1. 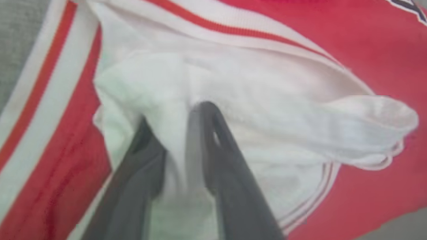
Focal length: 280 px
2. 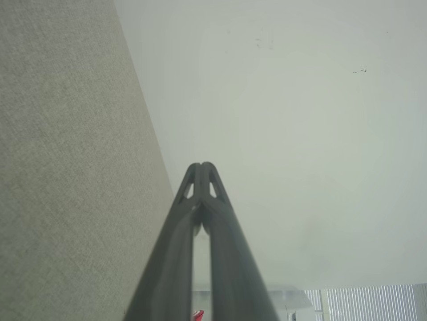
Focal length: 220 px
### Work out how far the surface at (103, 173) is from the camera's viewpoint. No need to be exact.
0.24 m

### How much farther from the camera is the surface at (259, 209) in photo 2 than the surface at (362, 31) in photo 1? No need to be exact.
0.69 m

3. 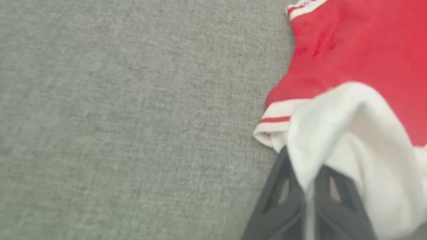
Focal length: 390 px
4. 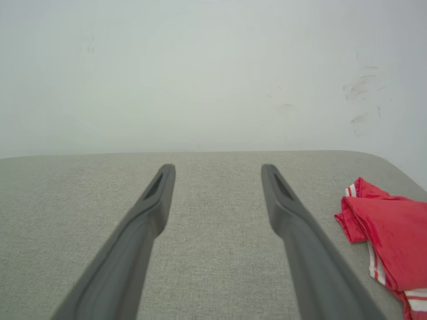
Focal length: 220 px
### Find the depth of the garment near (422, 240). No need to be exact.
0.23 m

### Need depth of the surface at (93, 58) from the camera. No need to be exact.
0.61 m

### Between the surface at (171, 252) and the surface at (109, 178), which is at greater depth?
the surface at (109, 178)

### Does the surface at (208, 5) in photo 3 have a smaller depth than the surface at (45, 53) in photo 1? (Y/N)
N

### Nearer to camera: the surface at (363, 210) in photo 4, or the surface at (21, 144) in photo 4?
the surface at (363, 210) in photo 4

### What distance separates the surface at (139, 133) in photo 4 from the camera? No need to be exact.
0.71 m

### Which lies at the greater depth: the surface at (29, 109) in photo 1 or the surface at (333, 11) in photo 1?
the surface at (333, 11) in photo 1

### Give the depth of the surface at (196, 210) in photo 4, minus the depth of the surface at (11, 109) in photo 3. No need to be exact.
0.18 m

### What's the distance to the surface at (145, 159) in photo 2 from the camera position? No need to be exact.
0.37 m

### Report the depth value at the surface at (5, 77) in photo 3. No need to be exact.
0.18 m

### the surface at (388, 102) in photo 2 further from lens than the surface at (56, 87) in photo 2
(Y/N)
Y

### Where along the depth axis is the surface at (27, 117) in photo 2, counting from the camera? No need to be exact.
0.16 m

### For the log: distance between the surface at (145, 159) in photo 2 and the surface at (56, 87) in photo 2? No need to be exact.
0.19 m

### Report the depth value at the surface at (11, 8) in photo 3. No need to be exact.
0.20 m

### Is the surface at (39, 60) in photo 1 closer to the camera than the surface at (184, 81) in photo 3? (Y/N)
Y

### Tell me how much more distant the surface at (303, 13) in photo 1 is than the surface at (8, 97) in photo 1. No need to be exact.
0.06 m

